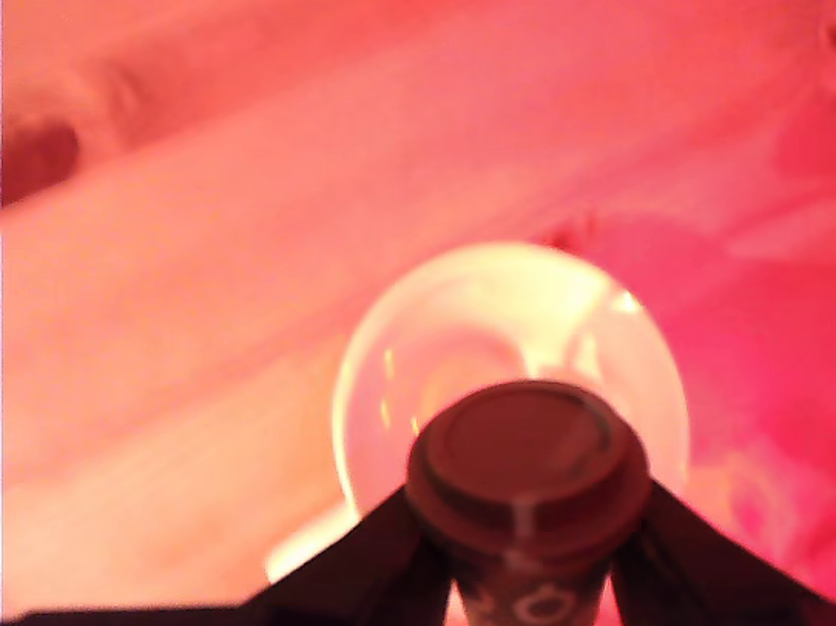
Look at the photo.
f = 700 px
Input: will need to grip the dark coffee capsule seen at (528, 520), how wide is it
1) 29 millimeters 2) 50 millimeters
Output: 1
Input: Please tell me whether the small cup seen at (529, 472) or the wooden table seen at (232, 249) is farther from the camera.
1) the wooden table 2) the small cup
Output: 1
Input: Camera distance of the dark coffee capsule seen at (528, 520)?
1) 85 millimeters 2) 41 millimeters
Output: 1
